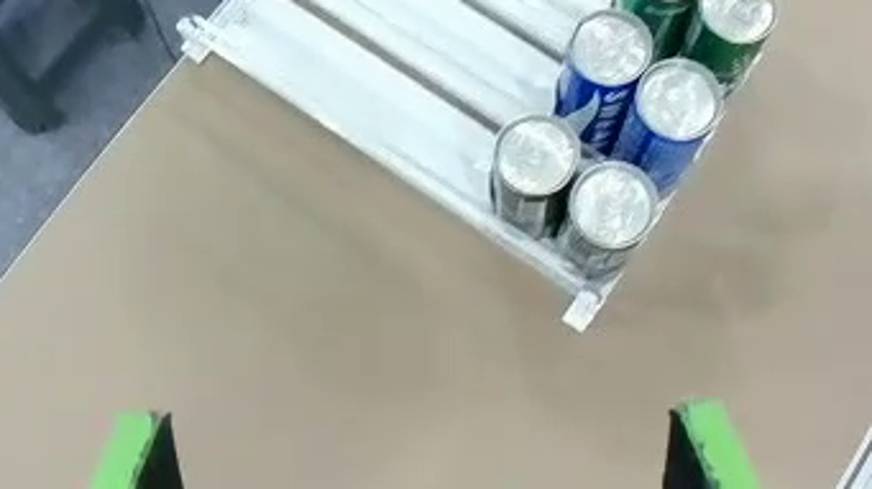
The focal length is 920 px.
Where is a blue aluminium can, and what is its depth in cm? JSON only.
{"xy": [612, 47], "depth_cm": 54.7}
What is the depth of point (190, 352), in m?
0.64
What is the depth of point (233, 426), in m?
0.62
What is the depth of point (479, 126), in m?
0.68
